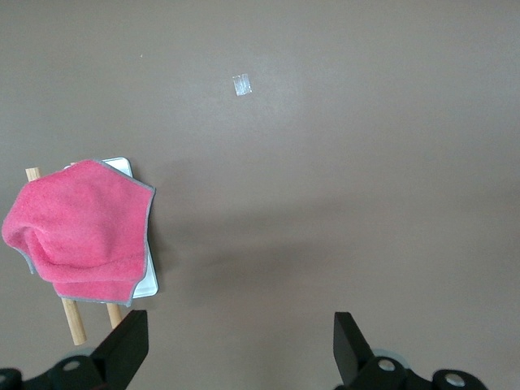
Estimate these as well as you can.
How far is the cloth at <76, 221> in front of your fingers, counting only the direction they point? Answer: 23.4 centimeters forward.
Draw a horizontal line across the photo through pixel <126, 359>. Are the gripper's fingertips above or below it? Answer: In the photo, the gripper's fingertips are above pixel <126, 359>.
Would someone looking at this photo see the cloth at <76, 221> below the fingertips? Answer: No.
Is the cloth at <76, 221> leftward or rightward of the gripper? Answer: Looks like left.
